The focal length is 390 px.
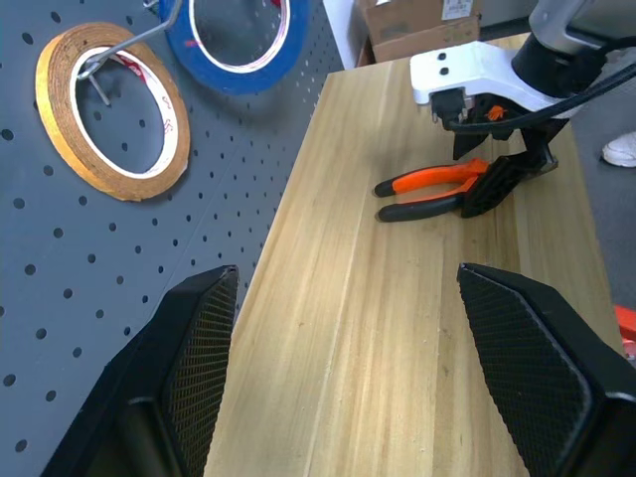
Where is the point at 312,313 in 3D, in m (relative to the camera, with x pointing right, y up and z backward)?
(-0.005, -0.064, -0.348)

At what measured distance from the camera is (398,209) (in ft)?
1.22

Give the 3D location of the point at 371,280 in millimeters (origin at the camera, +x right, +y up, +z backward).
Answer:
(47, -35, -349)

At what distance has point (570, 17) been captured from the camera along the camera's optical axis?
205 mm

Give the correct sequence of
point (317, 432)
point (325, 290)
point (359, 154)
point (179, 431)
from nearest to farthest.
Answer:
point (179, 431) → point (317, 432) → point (325, 290) → point (359, 154)

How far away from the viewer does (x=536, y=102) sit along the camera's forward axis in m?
0.24

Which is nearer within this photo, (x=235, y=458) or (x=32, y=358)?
(x=32, y=358)

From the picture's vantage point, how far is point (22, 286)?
210 mm

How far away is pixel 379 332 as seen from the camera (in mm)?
317

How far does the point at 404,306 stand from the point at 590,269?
141 mm

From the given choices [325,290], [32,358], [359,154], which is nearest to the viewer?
[32,358]

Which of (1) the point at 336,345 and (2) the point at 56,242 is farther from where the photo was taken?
(1) the point at 336,345

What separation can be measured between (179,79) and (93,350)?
212mm

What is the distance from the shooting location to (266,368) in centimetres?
33.0

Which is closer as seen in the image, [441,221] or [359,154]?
[441,221]

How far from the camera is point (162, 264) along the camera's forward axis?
0.30 m

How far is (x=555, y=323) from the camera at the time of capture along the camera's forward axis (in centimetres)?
6.8

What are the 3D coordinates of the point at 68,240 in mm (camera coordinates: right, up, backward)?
(-150, 0, -233)

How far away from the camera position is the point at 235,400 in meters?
0.32

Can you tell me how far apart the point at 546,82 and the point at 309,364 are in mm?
258

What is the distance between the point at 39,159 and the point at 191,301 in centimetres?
20.3

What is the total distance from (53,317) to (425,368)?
9.68 inches

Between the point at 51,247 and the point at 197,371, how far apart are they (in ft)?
0.67
